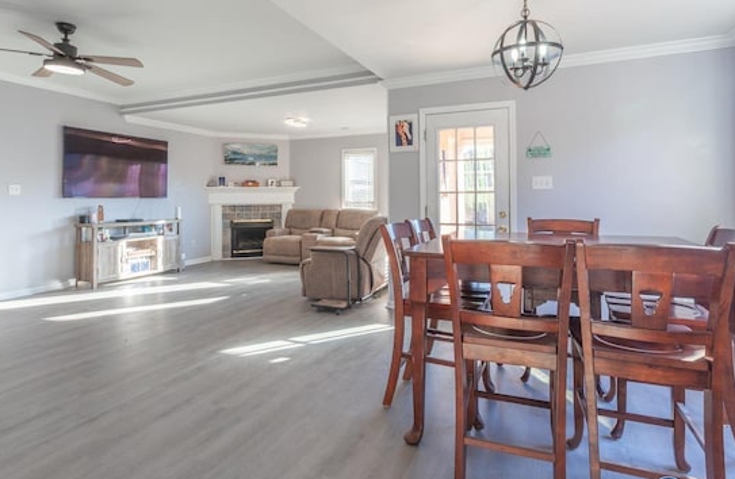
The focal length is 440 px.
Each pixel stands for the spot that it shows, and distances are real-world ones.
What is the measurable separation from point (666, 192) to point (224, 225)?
6.88 metres

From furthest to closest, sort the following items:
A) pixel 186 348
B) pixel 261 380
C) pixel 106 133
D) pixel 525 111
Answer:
pixel 106 133, pixel 525 111, pixel 186 348, pixel 261 380

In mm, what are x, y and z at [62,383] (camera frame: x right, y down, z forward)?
(-1818, 861, 2555)

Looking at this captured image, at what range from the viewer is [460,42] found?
11.6 feet

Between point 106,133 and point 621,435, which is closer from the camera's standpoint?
point 621,435

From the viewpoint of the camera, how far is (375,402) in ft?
7.85

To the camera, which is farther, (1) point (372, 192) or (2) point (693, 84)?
(1) point (372, 192)

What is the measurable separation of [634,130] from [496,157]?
1.11 meters

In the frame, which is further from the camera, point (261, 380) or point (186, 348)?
point (186, 348)

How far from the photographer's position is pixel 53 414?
2.18 metres

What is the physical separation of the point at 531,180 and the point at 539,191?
0.12 meters

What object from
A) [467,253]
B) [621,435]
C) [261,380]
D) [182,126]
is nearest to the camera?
[467,253]

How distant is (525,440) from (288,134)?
25.1ft

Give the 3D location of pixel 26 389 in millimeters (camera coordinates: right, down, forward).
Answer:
(-1974, 866, 2469)

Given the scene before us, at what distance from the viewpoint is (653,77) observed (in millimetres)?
3732

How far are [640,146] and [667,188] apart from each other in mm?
406

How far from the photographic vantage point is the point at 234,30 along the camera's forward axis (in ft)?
12.1

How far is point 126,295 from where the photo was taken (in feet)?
16.7

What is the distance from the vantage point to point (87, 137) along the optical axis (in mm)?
5670

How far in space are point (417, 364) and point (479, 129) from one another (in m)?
2.90

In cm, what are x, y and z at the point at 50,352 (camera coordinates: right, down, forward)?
(-229, 82, 309)

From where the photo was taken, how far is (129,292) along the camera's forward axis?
17.3 ft

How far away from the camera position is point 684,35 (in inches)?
138
